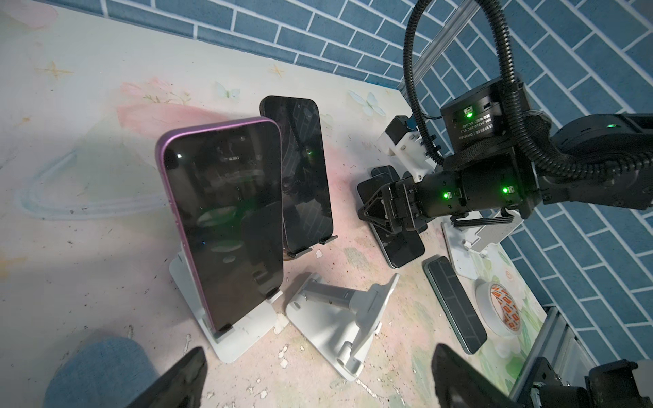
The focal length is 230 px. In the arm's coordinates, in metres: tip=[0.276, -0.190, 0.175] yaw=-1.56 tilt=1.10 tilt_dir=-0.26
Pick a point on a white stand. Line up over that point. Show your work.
White stand: pixel (320, 301)
Spot straight below the gripper: (233, 370)
Error right in the image ~ 0.070 m
Error up in the image ~ 0.057 m
Image right, in the arm's axes = (cos(yaw), sin(yaw)) = (cos(-1.56), sin(-1.56)) = (0.011, -1.000)
Image up, in the arm's axes = (-sin(yaw), cos(yaw)) = (1.000, 0.011)
Move = error right * image right + error up * image up = 0.070 * (0.011, -1.000) + 0.057 * (1.000, 0.011) = (0.058, -0.069) m
Goal = tip + move = (0.276, -0.190) + (0.058, -0.069) = (0.334, -0.259) m
Length of the move = sqrt(0.058**2 + (-0.069)**2) = 0.090 m
Lined up before the move (within 0.02 m)? 0.090 >= 0.02, so no
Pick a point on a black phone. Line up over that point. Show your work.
Black phone: pixel (293, 112)
Spot straight below the gripper: (233, 370)
Error right in the image ~ -0.003 m
Error up in the image ~ 0.208 m
Image right, in the arm's axes = (cos(yaw), sin(yaw)) = (cos(-1.56), sin(-1.56)) = (0.011, -1.000)
Image up, in the arm's axes = (-sin(yaw), cos(yaw)) = (1.000, 0.011)
Move = error right * image right + error up * image up = -0.003 * (0.011, -1.000) + 0.208 * (1.000, 0.011) = (0.208, 0.005) m
Goal = tip + move = (0.276, -0.190) + (0.208, 0.005) = (0.484, -0.185) m
Length of the move = sqrt(0.208**2 + 0.005**2) = 0.208 m
Lined up before the move (within 0.02 m)? 0.208 >= 0.02, so no
